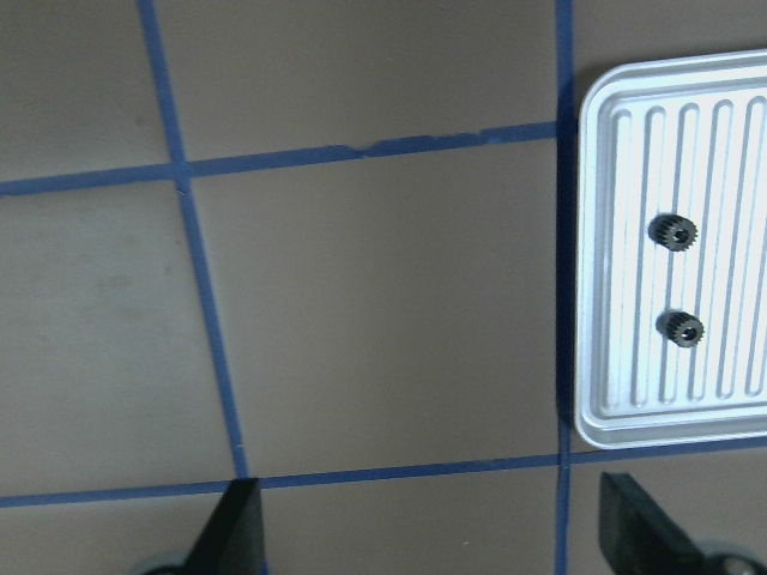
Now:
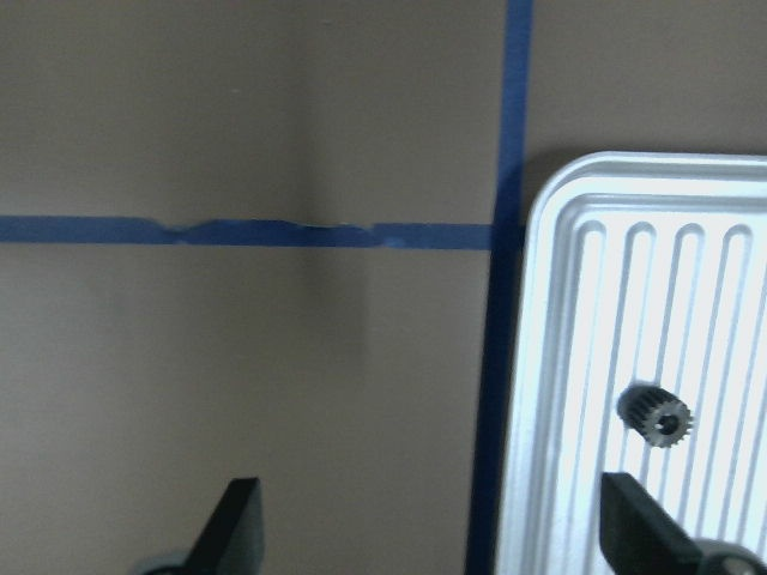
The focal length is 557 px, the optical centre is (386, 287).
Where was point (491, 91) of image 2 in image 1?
[549, 34]
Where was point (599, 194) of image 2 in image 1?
[626, 91]
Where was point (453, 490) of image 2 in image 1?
[543, 295]
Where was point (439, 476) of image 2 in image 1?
[534, 286]
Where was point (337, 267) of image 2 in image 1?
[460, 161]
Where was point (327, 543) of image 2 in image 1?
[467, 334]
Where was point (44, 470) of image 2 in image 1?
[298, 304]
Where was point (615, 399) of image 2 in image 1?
[646, 225]
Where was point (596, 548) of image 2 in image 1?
[640, 323]
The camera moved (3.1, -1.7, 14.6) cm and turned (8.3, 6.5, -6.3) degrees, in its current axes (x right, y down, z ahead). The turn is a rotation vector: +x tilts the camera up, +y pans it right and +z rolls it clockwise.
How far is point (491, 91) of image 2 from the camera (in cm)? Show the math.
Match in image 1: (549, 34)
Lens distortion: small
Without the rotation = (549, 34) rotated by (-8.3, -6.5, 6.3) degrees = (496, 145)
Parallax in y = 145 - 91 = 54 px
Pixels from centre = 145 - 287 = -142 px
Depth = (focal length * move down - pixels from centre * move ahead) / parallax = (557 * (-1.7) - (-142) * 14.6) / 54 = (-946.9 - (-2073.2)) / 54 = 1126.3 / 54 = 20.9 cm
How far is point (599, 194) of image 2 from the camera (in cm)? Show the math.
Match in image 1: (626, 91)
Lens distortion: small
Without the rotation = (626, 91) rotated by (-8.3, -6.5, 6.3) degrees = (561, 206)
Parallax in x = 561 - 599 = -38 px
Pixels from centre = 561 - 386 = 175 px
Depth = (focal length * move right - pixels from centre * move ahead) / parallax = (557 * 3.1 - 175 * 14.6) / (-38) = (1726.7 - 2555) / (-38) = -828.3 / (-38) = 21.8 cm
